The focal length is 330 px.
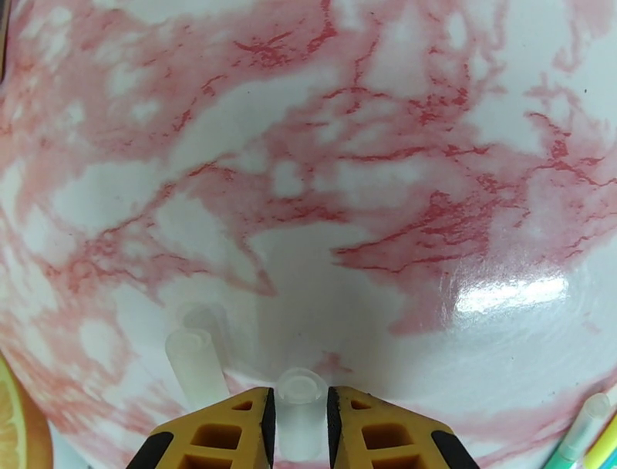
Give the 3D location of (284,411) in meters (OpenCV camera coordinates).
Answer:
(-0.006, 0.059, 0.100)

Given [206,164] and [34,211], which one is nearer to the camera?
[206,164]

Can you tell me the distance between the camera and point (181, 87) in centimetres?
6.8

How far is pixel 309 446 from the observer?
11.0 centimetres

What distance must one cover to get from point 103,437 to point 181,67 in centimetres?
25.9

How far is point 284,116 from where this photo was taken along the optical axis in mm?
66

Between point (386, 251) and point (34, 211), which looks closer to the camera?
point (386, 251)

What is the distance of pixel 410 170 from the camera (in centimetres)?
6.5

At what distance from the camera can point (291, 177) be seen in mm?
71

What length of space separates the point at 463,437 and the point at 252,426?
85mm

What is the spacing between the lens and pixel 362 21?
0.054m

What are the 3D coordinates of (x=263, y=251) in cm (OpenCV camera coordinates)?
(-0.9, 0.3, 8.0)

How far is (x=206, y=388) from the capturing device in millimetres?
101

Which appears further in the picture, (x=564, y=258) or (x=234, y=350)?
(x=234, y=350)

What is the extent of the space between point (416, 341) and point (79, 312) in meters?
0.131

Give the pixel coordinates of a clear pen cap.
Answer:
(300, 384)

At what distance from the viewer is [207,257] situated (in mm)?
84

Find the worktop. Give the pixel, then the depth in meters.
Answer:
(385, 192), 0.068 meters

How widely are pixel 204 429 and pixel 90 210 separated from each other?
7.5 cm
